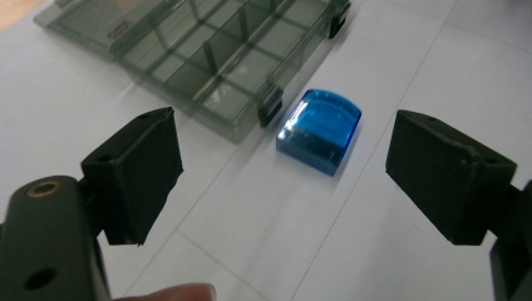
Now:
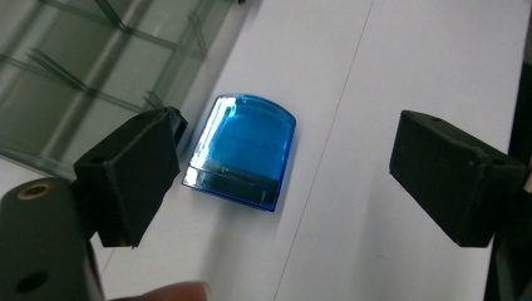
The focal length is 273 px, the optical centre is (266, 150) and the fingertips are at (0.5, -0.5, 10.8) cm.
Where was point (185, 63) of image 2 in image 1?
[286, 70]
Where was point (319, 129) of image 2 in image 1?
[376, 128]
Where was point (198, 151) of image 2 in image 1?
[290, 119]
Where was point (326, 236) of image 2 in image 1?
[372, 202]
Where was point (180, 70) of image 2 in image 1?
[282, 75]
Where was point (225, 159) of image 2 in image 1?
[307, 128]
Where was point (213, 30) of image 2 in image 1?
[309, 53]
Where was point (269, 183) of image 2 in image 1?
[337, 148]
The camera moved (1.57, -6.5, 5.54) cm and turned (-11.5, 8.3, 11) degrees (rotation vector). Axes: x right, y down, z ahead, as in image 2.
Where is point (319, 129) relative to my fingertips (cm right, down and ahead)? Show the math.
Same point in image 1: (376, 128)
Lens distortion: small
With the camera's turn undone = (376, 128) rotated by (11.5, -8.3, -11) degrees = (325, 57)
Parallax in y = 57 − 129 = -72 px
Pixels from centre = 57 − 150 = -93 px
Depth = (focal length × move down − pixels from centre × move ahead) / parallax = (273 × (-6.5) − (-93) × 5.54) / (-72) = (-1774.5 − (-515.22)) / (-72) = -1259.28 / (-72) = 17.5 cm
Right of the camera = (x − centre x) × depth / focal length = (319 − 266) × 17.5 / 273 = 3.4 cm
Down from the camera = (y − centre y) × depth / focal length = (129 − 150) × 17.5 / 273 = -1.3 cm
Offset = (right, down, depth) − fingertips = (3.4, -1.3, 17.5) − (0.5, -0.5, 10.8) = (2.9, -0.8, 6.7) cm
Between the fingers? no
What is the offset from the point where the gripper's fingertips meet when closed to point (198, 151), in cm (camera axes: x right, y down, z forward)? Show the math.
Same point in image 1: (290, 119)
Lens distortion: small
With the camera's turn undone = (290, 119) rotated by (11.5, -8.3, -11) degrees = (239, 61)
Parallax in y = 61 − 151 = -90 px
Pixels from centre = 61 − 150 = -89 px
Depth = (focal length × move down − pixels from centre × move ahead) / parallax = (273 × (-6.5) − (-89) × 5.54) / (-90) = (-1774.5 − (-493.06)) / (-90) = -1281.44 / (-90) = 14.2 cm
Right of the camera = (x − centre x) × depth / focal length = (198 − 266) × 14.2 / 273 = -3.5 cm
Down from the camera = (y − centre y) × depth / focal length = (151 − 150) × 14.2 / 273 = 0.1 cm
Offset = (right, down, depth) − fingertips = (-3.5, 0.1, 14.2) − (0.5, -0.5, 10.8) = (-4.0, 0.6, 3.4) cm
Between the fingers? no
